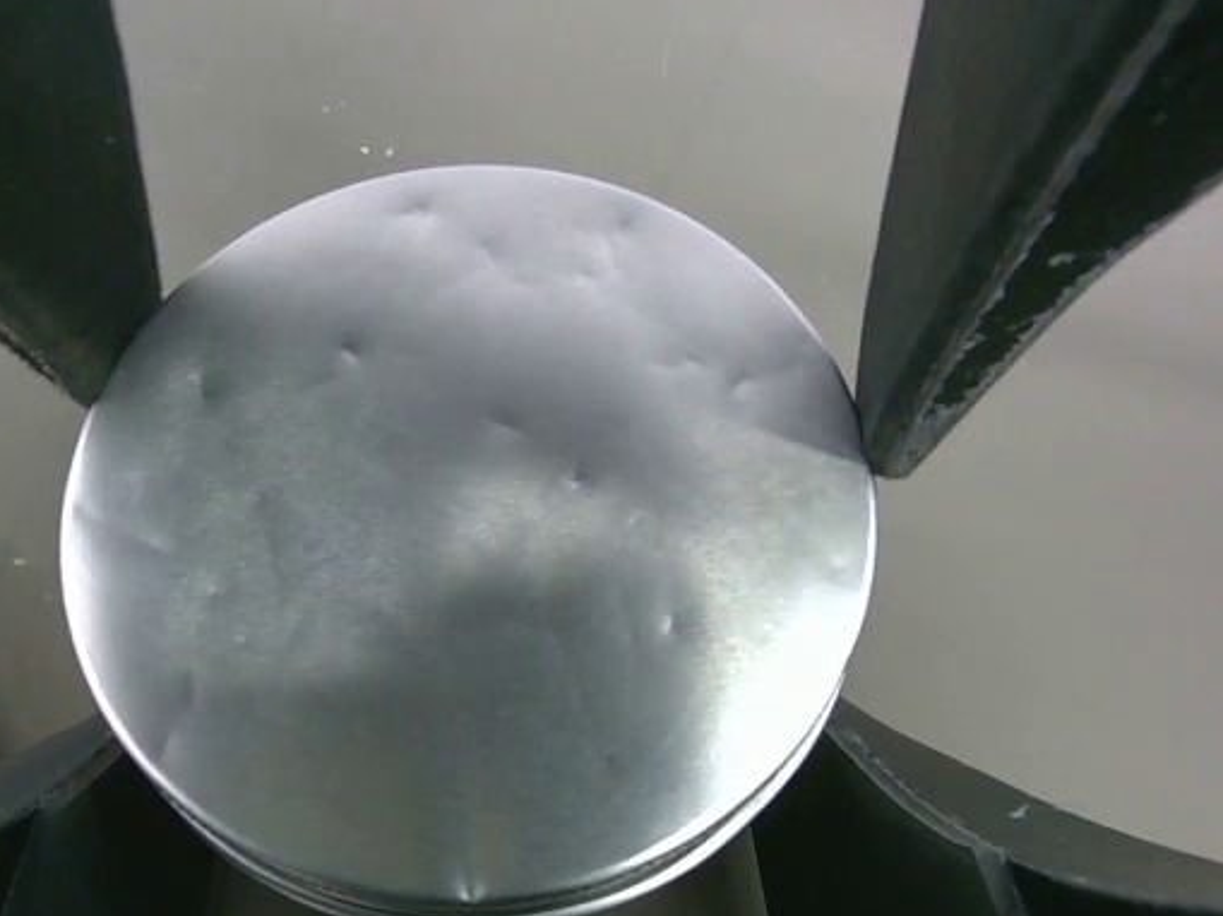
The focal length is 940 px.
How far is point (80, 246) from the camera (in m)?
0.093
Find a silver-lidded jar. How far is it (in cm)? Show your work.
Location: (472, 503)
Endpoints: (193, 825), (754, 264)
Size in pixels = sqrt((754 - 193)^2 + (825 - 264)^2) = 793 px
Physical size: about 8.0 cm
Depth = focal length * physical size / size in pixels = 940 * 8.0 / 793 = 9.5 cm
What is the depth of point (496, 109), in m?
0.202
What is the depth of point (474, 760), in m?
0.081
